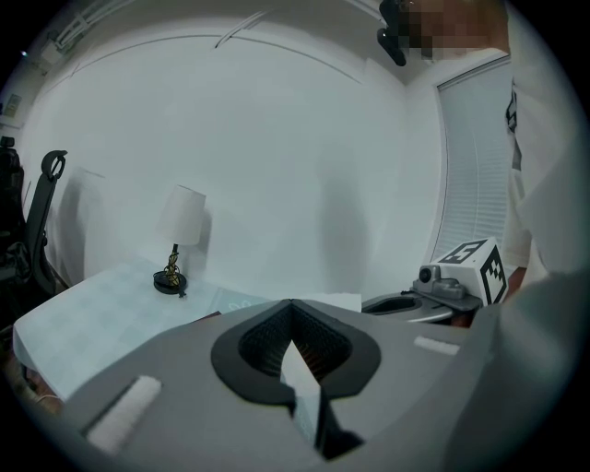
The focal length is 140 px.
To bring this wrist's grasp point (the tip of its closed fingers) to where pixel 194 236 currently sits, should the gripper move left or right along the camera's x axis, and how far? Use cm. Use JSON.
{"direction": "left", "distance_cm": 34.6}

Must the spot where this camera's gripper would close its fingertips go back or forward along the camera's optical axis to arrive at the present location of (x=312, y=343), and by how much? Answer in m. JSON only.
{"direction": "back", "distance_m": 0.031}

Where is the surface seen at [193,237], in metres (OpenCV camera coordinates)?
(-0.338, 0.006, 0.400)

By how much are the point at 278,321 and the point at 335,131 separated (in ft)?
2.433

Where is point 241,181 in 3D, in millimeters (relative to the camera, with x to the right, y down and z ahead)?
(-222, -223, 527)

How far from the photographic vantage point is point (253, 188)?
542 mm

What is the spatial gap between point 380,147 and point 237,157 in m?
0.683

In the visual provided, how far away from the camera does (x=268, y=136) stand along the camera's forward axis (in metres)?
0.517

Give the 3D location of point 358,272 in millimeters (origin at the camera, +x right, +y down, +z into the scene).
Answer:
(336, 198, 693)

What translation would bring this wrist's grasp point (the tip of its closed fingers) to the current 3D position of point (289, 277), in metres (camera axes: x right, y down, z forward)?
(-0.033, 0.145, 0.522)

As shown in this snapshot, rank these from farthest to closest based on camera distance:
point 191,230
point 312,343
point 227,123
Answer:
point 227,123 > point 191,230 > point 312,343

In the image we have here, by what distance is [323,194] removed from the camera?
596mm

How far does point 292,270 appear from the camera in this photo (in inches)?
24.78

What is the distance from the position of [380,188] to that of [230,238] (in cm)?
75.0

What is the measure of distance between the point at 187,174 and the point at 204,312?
54.1 centimetres

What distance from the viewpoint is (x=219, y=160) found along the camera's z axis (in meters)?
0.493

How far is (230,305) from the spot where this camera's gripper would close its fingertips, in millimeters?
506

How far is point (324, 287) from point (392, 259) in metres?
0.382

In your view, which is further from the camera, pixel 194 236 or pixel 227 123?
pixel 227 123

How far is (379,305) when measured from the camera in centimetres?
13.6

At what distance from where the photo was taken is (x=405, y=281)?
2.109 feet

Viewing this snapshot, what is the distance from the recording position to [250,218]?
559mm

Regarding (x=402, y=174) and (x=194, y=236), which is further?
(x=402, y=174)

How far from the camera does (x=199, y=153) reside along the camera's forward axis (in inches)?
18.34

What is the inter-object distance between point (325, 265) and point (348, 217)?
257mm

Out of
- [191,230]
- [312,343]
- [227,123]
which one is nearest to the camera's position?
[312,343]

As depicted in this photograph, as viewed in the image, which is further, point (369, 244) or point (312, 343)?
point (369, 244)
